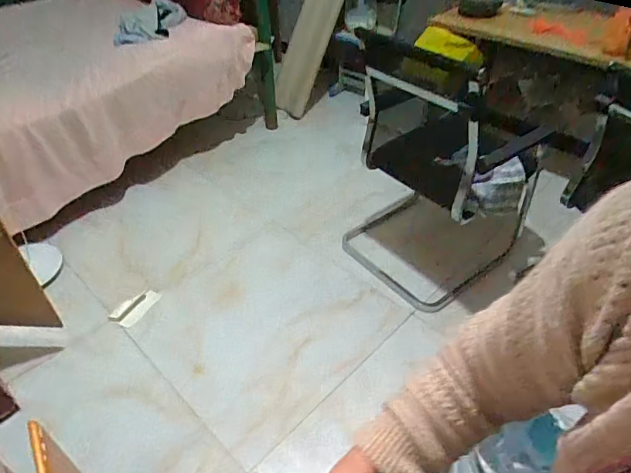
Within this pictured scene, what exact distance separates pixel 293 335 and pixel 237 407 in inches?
15.00

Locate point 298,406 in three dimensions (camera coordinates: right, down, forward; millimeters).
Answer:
(-55, 535, 1401)

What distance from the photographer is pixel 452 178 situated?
5.195 ft

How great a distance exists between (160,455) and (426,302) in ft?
3.425

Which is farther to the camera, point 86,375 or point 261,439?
point 86,375

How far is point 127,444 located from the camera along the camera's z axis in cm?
125.4

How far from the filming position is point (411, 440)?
400mm

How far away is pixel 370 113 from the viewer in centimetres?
161.9

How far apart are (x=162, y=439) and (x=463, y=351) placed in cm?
117.3

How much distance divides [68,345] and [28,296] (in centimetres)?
28.2

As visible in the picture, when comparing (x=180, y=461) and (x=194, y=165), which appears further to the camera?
(x=194, y=165)

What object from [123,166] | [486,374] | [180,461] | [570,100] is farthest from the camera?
[123,166]

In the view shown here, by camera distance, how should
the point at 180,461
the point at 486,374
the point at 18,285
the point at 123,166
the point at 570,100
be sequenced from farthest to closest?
the point at 123,166
the point at 570,100
the point at 18,285
the point at 180,461
the point at 486,374

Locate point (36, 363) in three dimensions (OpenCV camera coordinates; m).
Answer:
(-0.984, 0.449, 1.569)

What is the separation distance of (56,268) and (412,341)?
1516mm

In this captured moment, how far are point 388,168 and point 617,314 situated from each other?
1.492 m

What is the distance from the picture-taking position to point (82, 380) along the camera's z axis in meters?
1.647

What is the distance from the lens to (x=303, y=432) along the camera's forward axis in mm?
1303

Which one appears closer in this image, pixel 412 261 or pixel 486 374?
pixel 486 374

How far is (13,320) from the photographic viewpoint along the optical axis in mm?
1524

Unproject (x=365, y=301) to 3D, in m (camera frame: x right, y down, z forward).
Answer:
(0.197, 0.258, 1.754)

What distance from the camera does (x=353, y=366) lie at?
4.916 feet

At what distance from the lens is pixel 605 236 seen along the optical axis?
0.249 meters
